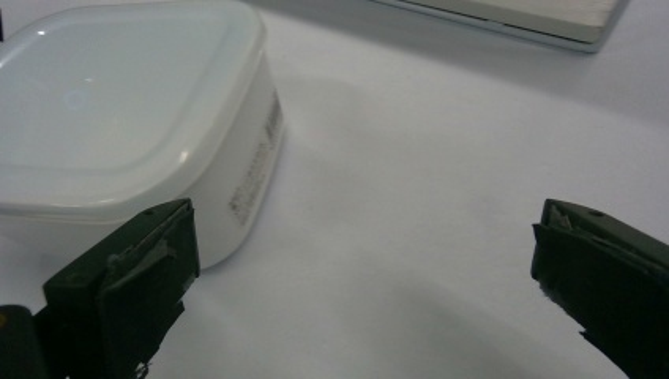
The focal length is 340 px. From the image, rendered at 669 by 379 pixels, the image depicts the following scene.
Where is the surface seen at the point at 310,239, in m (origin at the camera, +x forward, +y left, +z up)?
(0.155, 0.011, -0.023)

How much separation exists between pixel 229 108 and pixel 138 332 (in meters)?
0.09

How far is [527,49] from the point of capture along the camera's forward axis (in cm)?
20.7

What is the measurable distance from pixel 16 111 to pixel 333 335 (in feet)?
0.50

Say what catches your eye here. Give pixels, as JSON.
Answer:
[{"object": "container", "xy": [134, 125]}]

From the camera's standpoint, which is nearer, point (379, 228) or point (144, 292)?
point (144, 292)

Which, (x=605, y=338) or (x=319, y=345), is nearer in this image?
(x=605, y=338)

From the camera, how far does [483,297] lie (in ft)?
0.43

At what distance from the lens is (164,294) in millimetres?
72

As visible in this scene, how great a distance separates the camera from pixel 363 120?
19.2cm

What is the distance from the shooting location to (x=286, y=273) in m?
0.15

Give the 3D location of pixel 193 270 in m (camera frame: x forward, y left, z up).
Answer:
(0.085, 0.035, -0.020)

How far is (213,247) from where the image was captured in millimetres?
146

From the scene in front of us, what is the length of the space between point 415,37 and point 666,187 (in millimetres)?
157

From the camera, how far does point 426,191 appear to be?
16.1 centimetres

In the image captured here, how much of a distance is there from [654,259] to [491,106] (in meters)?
0.14

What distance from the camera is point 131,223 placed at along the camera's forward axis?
0.07m

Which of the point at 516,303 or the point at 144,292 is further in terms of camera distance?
the point at 516,303
